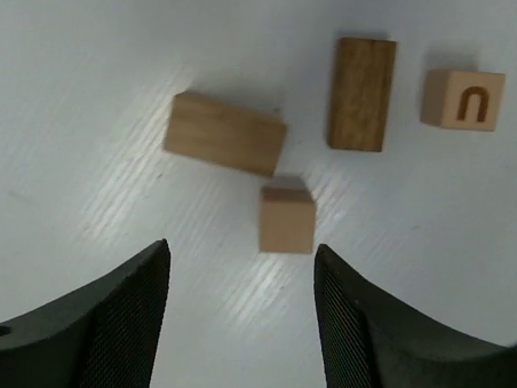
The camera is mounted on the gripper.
<question>In this photo, with respect to the tan cube seen at column 462, row 100, does the dark brown wooden block seen at column 364, row 62 appear left or right?
A: left B: right</question>
<answer>A</answer>
<question>Please say whether the dark brown wooden block seen at column 364, row 62 is too wide for gripper fingers that open to 6 centimeters.
A: No B: Yes</question>
<answer>A</answer>
<question>Robot gripper fingers open to 5.9 centimeters: is the tan cube seen at column 462, row 100 narrow enough to fit between them?
A: Yes B: No</question>
<answer>A</answer>
